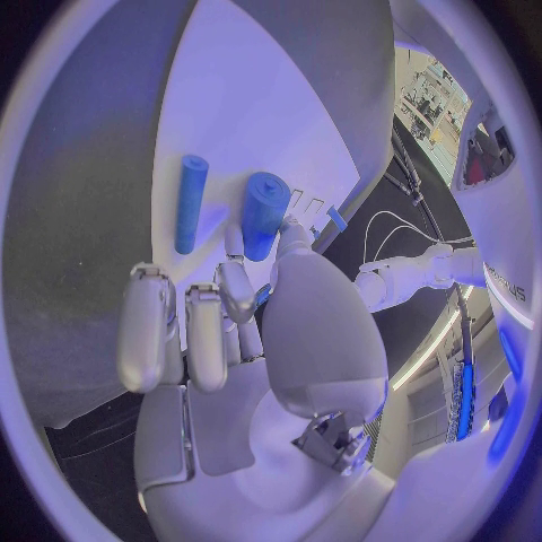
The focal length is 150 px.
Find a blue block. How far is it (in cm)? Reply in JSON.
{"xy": [194, 168], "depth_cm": 6.1}
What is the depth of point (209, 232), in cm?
11.4
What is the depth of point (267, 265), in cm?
26.4
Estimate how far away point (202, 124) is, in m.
0.058
